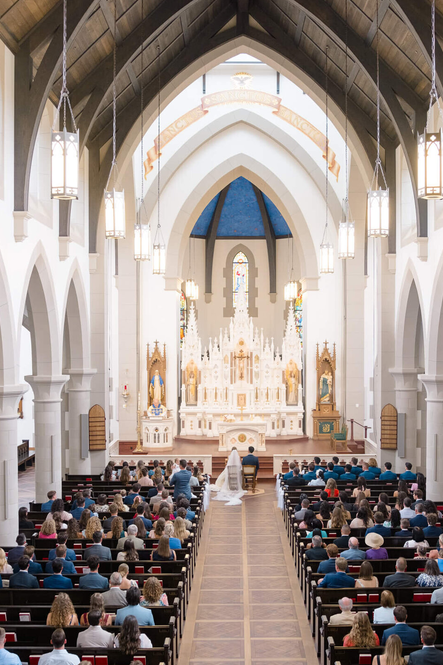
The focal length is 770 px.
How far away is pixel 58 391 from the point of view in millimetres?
16295

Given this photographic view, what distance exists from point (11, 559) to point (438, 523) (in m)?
6.83

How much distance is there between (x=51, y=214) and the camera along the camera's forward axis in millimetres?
16136

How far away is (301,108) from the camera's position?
86.5 ft

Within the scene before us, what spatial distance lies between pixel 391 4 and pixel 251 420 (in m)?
16.1

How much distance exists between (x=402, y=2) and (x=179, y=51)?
7985mm

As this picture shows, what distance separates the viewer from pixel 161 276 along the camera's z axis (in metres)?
27.9

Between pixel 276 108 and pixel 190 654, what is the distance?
20761mm

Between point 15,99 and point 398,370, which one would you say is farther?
point 398,370

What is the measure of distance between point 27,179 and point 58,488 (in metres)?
6.63

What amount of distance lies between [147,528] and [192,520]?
1302 mm

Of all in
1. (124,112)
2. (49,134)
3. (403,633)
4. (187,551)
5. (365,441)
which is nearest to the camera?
(403,633)

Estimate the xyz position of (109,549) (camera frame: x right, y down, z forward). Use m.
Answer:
(-1.46, 2.84, 10.02)

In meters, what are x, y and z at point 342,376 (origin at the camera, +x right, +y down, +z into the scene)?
(4.26, 1.54, 26.80)

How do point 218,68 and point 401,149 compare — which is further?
point 218,68

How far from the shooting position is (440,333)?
53.0 ft

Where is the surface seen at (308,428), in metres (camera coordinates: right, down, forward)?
(3.21, 3.52, 28.05)

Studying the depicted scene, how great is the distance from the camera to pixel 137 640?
7162mm

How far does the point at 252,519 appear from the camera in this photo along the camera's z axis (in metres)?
17.4

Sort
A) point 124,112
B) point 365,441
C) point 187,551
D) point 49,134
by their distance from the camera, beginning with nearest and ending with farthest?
point 187,551
point 49,134
point 124,112
point 365,441

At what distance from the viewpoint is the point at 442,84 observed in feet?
41.9

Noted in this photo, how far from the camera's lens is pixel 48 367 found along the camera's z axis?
1612 cm
